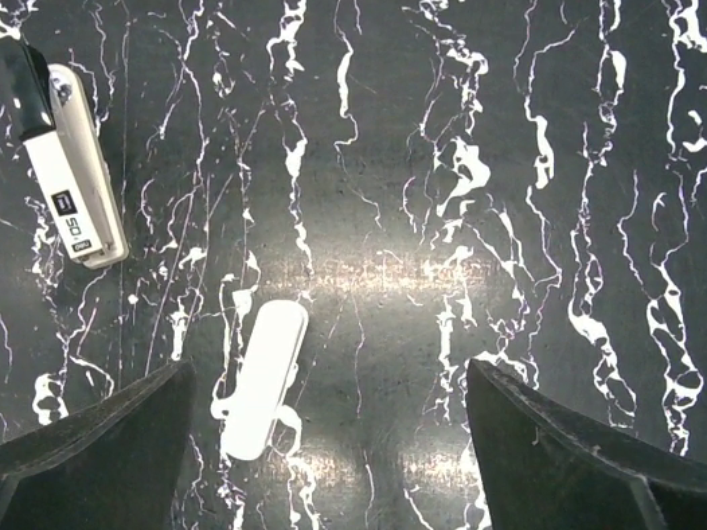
Counting only the direction the gripper points, the stapler seen at column 45, row 96 is ahead of the jaw tips by 241 millimeters.
The arm's lateral step to align the jaws with the stapler seen at column 45, row 96 is 187 millimeters to the left.
